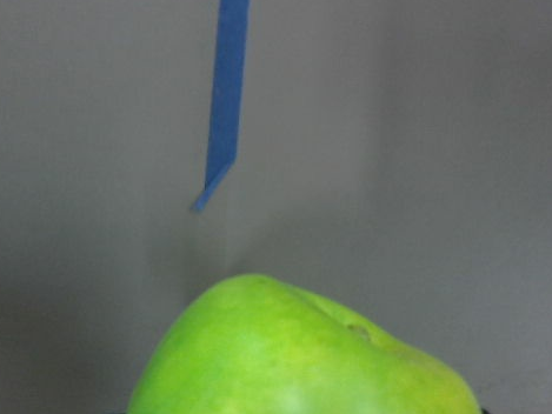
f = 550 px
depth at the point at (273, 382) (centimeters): 12.6
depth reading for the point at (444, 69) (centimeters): 19.7
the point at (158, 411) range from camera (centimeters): 12.8
